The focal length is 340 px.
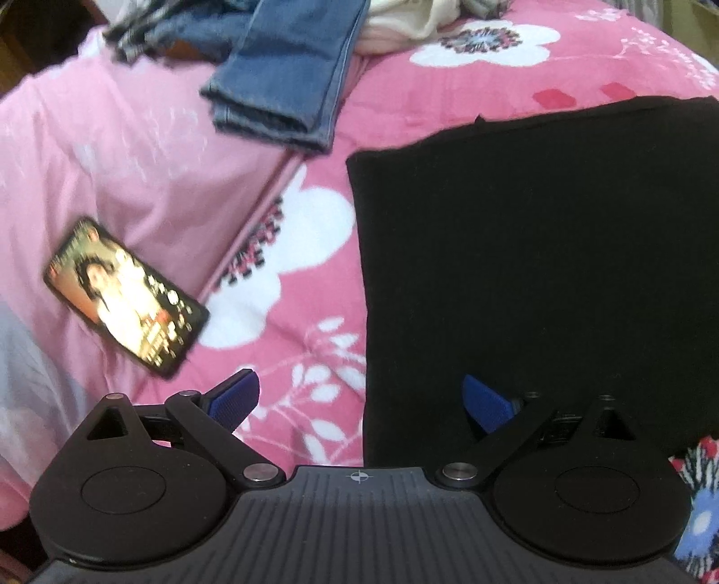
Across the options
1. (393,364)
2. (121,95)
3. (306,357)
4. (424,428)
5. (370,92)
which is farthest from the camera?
(370,92)

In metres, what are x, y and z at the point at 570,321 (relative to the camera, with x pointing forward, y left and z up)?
(0.157, -0.113, -0.013)

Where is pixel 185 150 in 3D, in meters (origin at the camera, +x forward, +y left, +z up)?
(0.263, 0.163, 0.136)

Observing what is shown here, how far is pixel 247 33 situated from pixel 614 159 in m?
0.414

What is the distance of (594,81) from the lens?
255 millimetres

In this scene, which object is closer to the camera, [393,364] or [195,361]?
[393,364]

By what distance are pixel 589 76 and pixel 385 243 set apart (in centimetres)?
34.2

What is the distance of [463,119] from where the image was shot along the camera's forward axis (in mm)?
279

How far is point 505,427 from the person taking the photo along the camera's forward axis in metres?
0.077

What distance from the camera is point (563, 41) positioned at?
31.6cm

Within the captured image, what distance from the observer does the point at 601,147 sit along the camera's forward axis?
20.2cm

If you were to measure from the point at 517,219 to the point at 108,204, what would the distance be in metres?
0.331

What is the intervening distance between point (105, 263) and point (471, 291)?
0.291 metres

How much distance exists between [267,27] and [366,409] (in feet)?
1.431

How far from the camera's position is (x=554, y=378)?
14.7 cm

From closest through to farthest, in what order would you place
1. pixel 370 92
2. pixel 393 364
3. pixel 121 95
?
pixel 393 364
pixel 121 95
pixel 370 92

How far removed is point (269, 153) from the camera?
30.5 centimetres

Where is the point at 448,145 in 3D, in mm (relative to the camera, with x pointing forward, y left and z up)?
(252, -73, 125)

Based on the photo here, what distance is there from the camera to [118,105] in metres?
0.244

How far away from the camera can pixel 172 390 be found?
24.6cm

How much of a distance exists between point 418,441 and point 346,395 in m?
0.052

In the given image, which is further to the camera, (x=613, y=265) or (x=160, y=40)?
(x=160, y=40)

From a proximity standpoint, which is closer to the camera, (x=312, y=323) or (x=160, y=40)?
(x=312, y=323)
